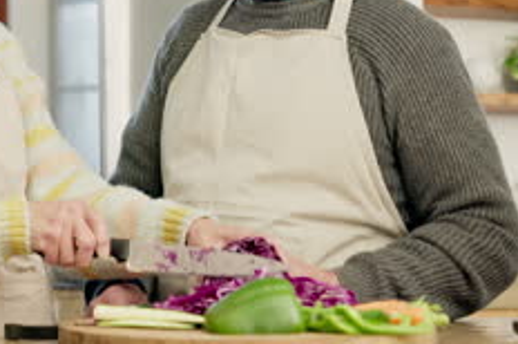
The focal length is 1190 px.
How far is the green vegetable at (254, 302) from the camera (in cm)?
96.0
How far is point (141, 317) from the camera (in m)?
1.01
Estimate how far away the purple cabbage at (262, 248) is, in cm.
107.2
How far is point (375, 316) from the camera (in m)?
0.97
